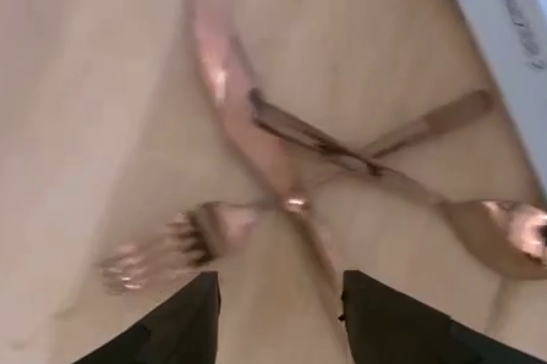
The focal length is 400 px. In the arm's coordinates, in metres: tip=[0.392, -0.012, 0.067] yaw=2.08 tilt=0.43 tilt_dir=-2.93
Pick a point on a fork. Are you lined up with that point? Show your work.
Fork: at (208, 230)
Where the gripper would land: (245, 275)
Gap right in the picture ≈ -0.017 m
Gap up in the picture ≈ 0.020 m
Picture right, in the arm's axes = (cos(yaw), sin(yaw)) = (cos(2.08), sin(2.08)) = (-0.487, 0.873)
Picture up, in the arm's axes = (-sin(yaw), cos(yaw)) = (-0.873, -0.487)
Move = gap right × picture right + gap up × picture up = -0.017 × (-0.487, 0.873) + 0.020 × (-0.873, -0.487) = (-0.009, -0.025) m
New position = tip + move = (0.392, -0.012) + (-0.009, -0.025) = (0.383, -0.037) m
Distance to move = √((-0.009)² + (-0.025)²) = 0.027 m
Lined up (within 0.02 m)? 0.027 ≥ 0.02, so no
